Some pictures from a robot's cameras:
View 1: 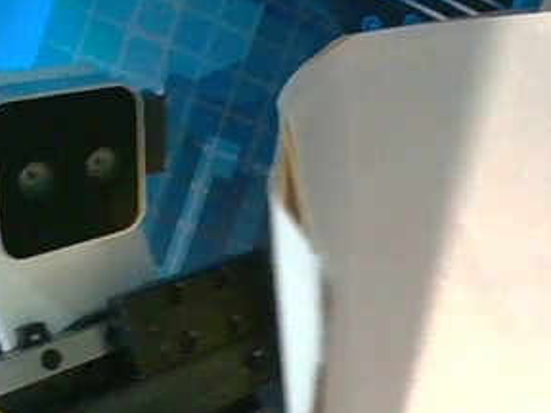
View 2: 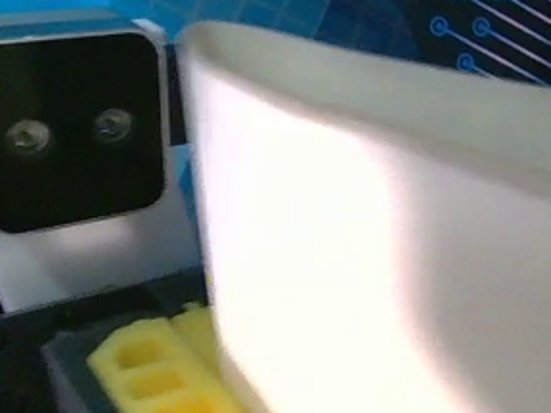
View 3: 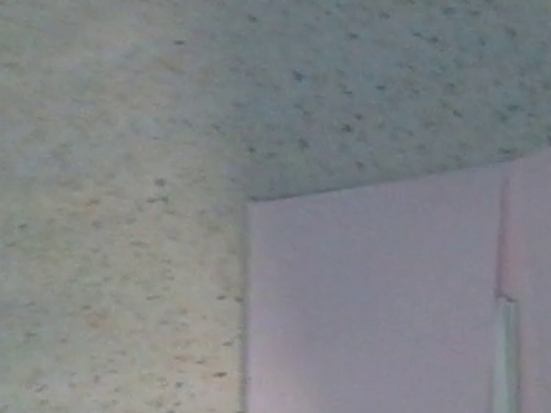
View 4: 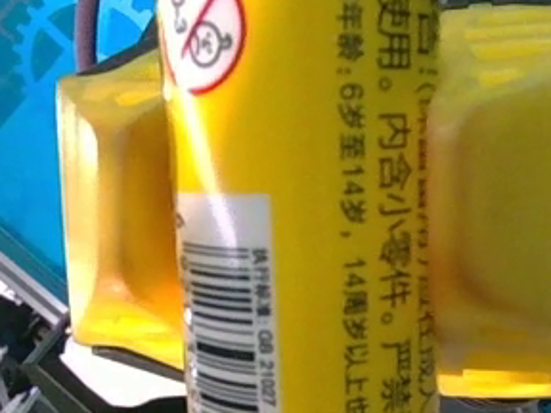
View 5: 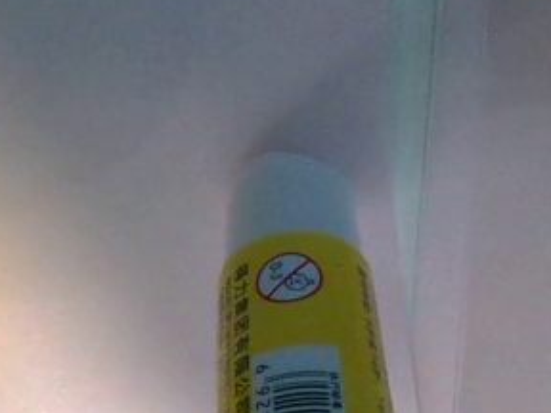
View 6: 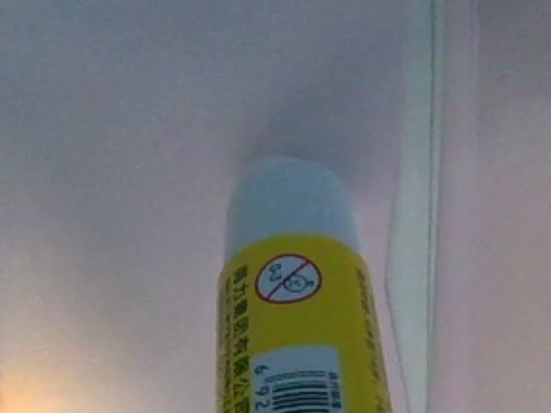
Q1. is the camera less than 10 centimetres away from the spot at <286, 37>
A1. no

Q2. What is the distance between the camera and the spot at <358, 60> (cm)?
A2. 14.6 centimetres

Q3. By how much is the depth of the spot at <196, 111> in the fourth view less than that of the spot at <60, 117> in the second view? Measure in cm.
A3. 9.9 centimetres

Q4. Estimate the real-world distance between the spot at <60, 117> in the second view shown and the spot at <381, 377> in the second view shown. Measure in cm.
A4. 10.5 centimetres

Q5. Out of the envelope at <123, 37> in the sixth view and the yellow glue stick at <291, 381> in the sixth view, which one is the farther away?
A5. the envelope

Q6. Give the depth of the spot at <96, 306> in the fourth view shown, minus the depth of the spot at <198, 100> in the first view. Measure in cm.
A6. -64.2 centimetres

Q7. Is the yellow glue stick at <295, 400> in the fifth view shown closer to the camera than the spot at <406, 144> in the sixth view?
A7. yes

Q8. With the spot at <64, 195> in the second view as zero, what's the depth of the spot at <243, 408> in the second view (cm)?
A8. -4.6 centimetres

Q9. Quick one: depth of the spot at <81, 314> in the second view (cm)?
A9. 16.9 centimetres

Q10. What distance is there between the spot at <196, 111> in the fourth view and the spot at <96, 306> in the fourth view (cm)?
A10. 2.4 centimetres

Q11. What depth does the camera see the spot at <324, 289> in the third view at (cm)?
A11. 29.0 centimetres

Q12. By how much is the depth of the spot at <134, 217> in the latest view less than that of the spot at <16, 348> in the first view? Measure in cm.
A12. 5.3 centimetres

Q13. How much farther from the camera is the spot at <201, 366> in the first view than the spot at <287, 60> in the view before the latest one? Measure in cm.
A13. 8.8 centimetres

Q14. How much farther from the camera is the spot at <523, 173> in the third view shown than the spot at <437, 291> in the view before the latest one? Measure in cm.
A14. 11.3 centimetres

